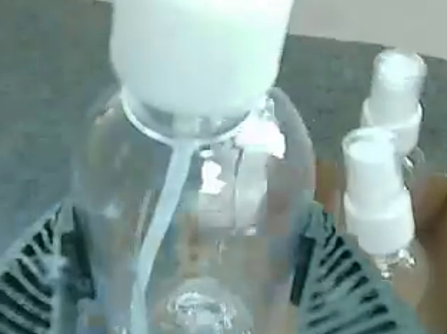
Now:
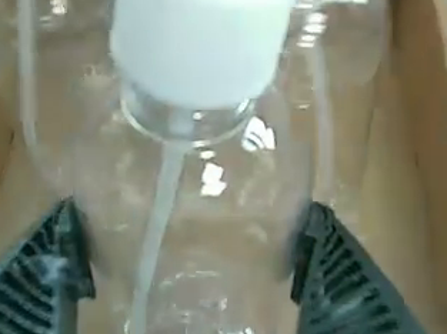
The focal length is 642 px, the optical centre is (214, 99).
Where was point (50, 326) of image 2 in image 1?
on the gripper
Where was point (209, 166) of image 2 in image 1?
moved
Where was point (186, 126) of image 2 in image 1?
moved
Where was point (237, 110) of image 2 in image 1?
moved
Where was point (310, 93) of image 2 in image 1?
hidden
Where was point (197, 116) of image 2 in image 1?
moved
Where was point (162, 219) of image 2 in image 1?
moved
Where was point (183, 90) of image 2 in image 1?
moved
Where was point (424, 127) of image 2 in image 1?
out of view
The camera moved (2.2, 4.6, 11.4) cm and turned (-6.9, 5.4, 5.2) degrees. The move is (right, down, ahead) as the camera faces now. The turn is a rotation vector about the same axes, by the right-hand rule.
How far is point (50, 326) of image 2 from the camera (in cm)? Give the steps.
Match in image 1: it moves with the camera, so can't triangulate
Depth ≈ 9.2 cm
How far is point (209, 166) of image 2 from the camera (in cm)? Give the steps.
Match in image 1: it moved, so can't triangulate
Depth ≈ 9.4 cm
